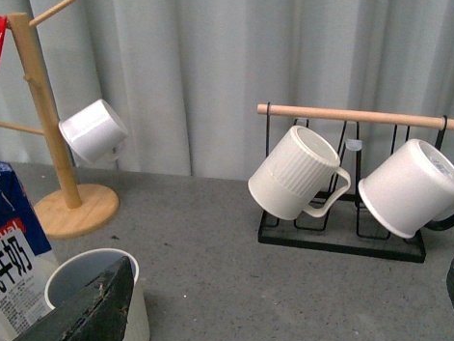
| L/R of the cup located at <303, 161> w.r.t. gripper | right |
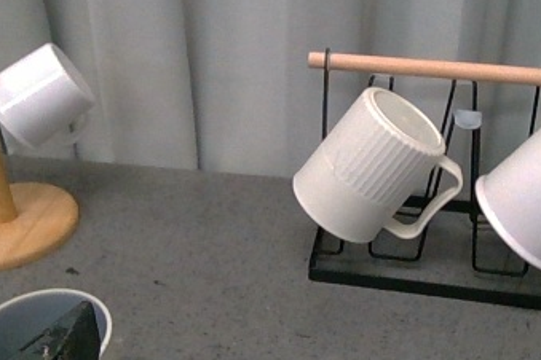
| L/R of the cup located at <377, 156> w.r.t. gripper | right |
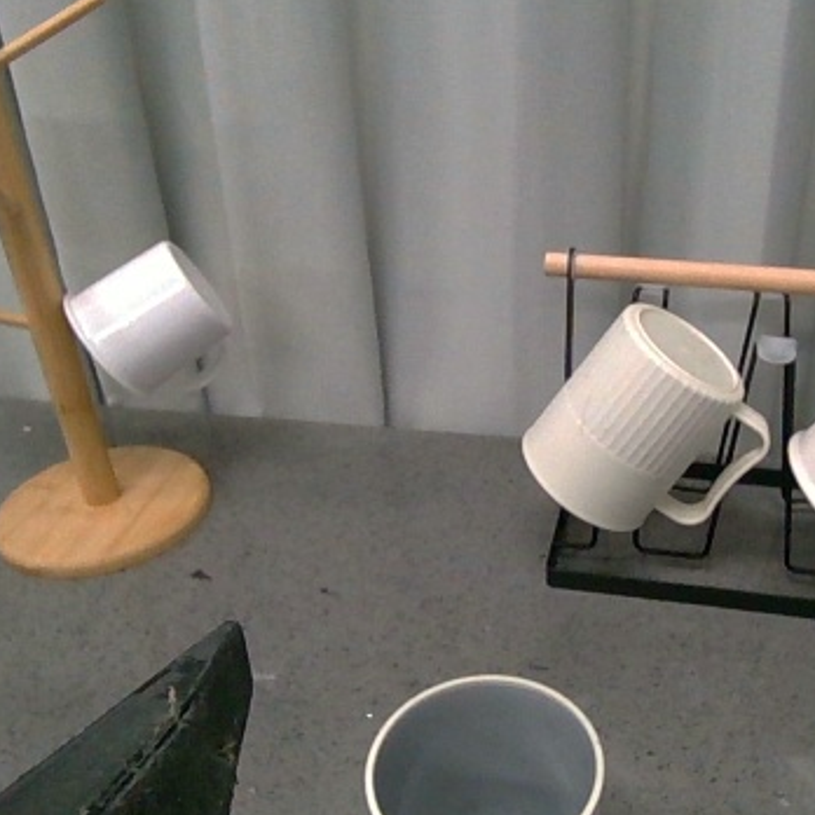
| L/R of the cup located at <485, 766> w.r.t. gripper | left |
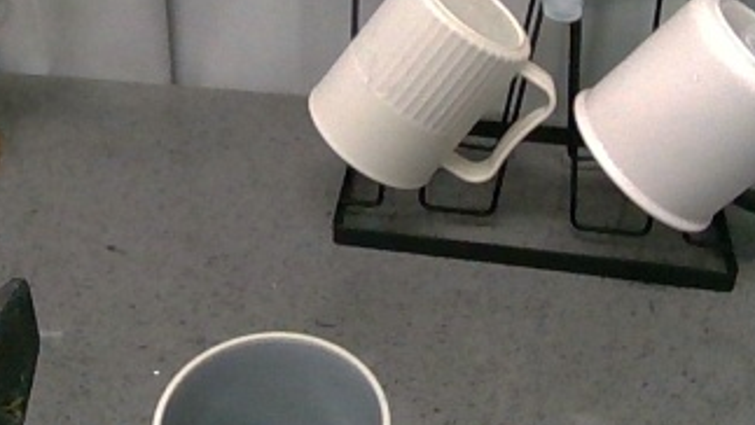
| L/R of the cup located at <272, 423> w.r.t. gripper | left |
